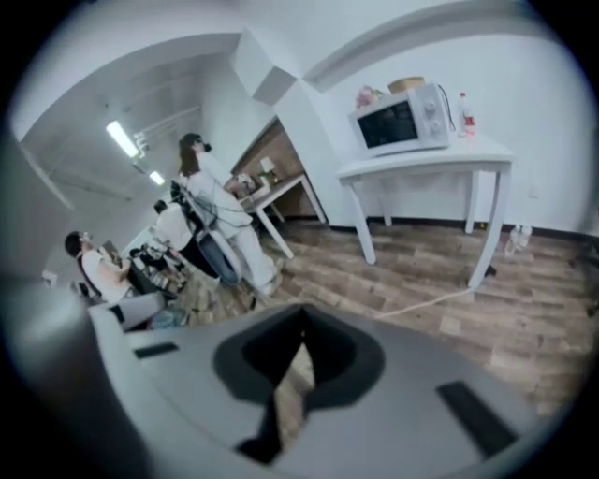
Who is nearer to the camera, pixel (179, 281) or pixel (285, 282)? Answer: pixel (285, 282)
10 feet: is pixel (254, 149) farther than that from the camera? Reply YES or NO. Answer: NO
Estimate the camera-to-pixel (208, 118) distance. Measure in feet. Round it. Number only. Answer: 6
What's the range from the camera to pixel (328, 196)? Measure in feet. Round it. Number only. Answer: 5
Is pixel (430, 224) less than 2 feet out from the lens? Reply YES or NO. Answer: NO
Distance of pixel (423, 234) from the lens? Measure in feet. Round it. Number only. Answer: 3
